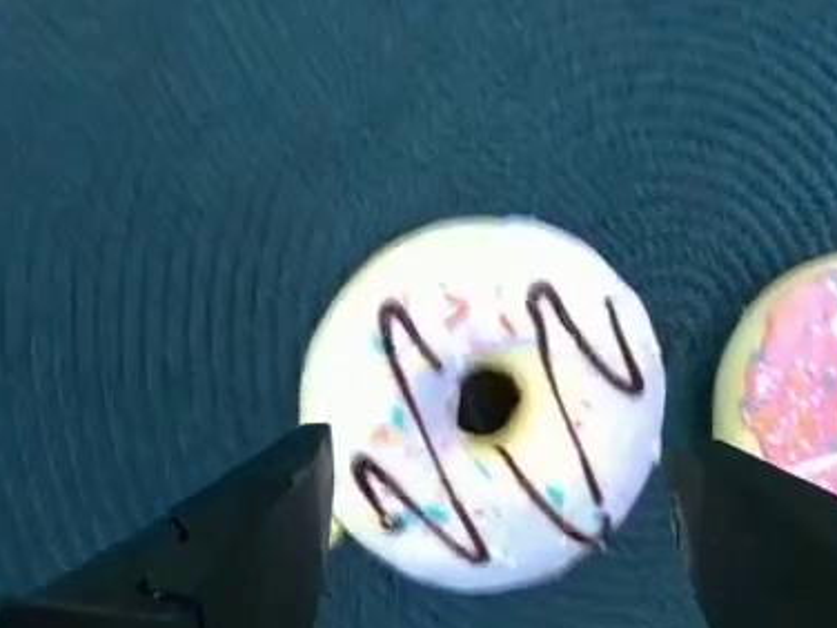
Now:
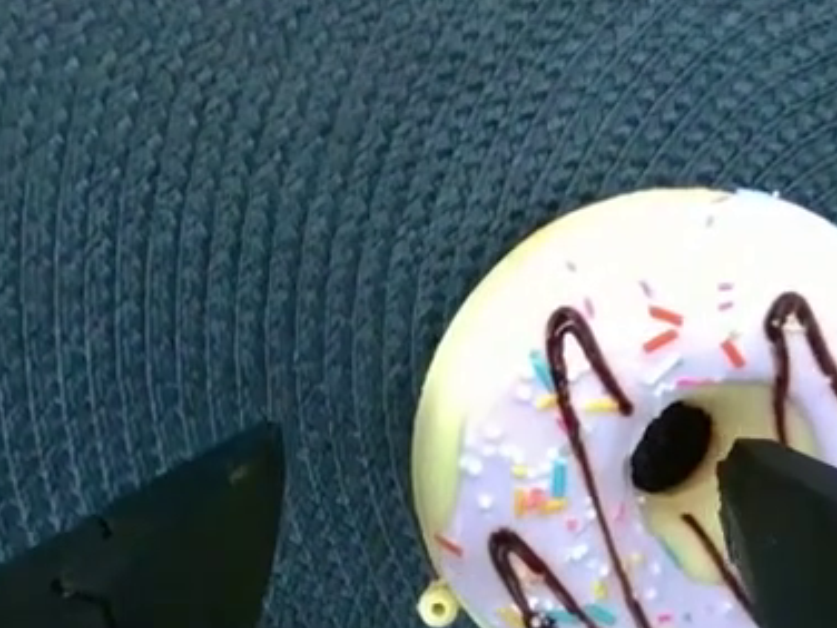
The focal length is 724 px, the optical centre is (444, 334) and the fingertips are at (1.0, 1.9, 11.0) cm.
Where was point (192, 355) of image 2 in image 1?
[136, 361]
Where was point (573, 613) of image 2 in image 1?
[414, 512]
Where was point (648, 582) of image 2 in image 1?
[466, 488]
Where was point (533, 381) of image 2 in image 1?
[373, 351]
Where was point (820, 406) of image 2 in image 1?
[571, 357]
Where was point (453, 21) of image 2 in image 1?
[314, 114]
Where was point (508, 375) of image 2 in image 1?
[356, 348]
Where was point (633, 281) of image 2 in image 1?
[436, 283]
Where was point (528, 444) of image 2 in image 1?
[373, 394]
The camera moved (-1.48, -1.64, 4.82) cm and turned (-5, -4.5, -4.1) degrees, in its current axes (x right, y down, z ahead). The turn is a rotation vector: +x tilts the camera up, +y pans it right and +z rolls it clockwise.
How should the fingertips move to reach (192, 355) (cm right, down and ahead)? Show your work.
In image 1: (136, 361)
Lens distortion: small
Corrected for the turn = (136, 361) rotated by (5, 4.5, 4.1) degrees = (202, 278)
Parallax in y = 278 - 355 = -77 px
Pixels from centre = 278 - 334 = -56 px
Depth = (focal length * move down - pixels from centre * move ahead) / parallax = (724 * (-1.64) - (-56) * 4.82) / (-77) = (-1187.36 - (-269.92)) / (-77) = -917.44 / (-77) = 11.9 cm
Right of the camera = (x - centre x) * depth / focal length = (192 - 444) * 11.9 / 724 = -4.1 cm
Down from the camera = (y - centre y) * depth / focal length = (355 - 334) * 11.9 / 724 = 0.3 cm
Offset = (right, down, depth) - fingertips = (-4.1, 0.3, 11.9) - (1.0, 1.9, 11.0) = (-5.1, -1.6, 0.9) cm
Would closing now pinch that exact spot? no
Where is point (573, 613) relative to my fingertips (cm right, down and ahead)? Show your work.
In image 1: (414, 512)
Lens distortion: small
Corrected for the turn = (414, 512) rotated by (5, 4.5, 4.1) degrees = (461, 446)
Parallax in y = 446 - 613 = -167 px
Pixels from centre = 446 - 334 = 112 px
Depth = (focal length * move down - pixels from centre * move ahead) / parallax = (724 * (-1.64) - 112 * 4.82) / (-167) = (-1187.36 - 539.84) / (-167) = -1727.2 / (-167) = 10.3 cm
Right of the camera = (x - centre x) * depth / focal length = (573 - 444) * 10.3 / 724 = 1.8 cm
Down from the camera = (y - centre y) * depth / focal length = (613 - 334) * 10.3 / 724 = 4.0 cm
Offset = (right, down, depth) - fingertips = (1.8, 4.0, 10.3) - (1.0, 1.9, 11.0) = (0.8, 2.1, -0.7) cm
Would closing now pinch that exact spot? no
